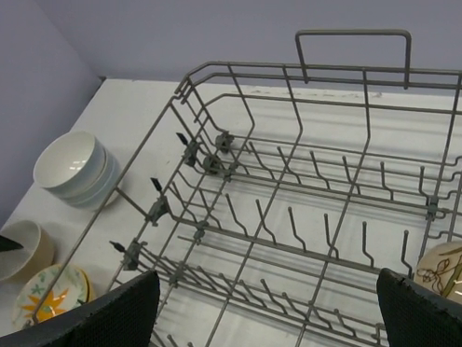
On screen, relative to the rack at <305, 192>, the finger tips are lower.
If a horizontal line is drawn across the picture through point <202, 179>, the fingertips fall below it.
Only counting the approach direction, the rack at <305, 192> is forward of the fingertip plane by 0.309 m.
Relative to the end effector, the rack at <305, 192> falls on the right.
